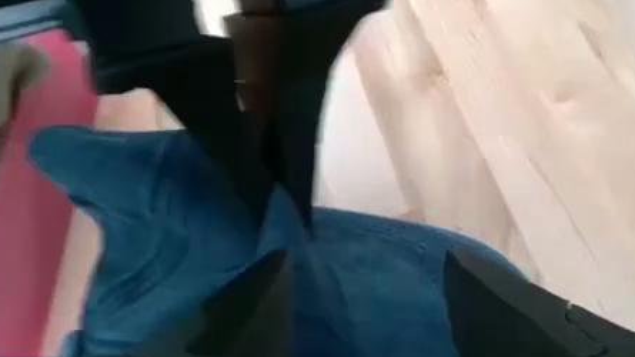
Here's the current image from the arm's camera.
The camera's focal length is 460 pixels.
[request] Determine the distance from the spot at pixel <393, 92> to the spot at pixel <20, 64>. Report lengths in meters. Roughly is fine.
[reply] Approximately 0.22 m.
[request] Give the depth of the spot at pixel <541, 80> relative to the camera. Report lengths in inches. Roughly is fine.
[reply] Approximately 11 in.
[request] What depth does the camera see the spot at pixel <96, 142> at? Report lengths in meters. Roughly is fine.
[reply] Approximately 0.16 m.
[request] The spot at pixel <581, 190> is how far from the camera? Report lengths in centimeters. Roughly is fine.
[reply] Approximately 26 cm.
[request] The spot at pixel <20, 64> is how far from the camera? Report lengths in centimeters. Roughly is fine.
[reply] Approximately 26 cm.
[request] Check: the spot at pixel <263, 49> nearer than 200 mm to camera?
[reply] Yes.
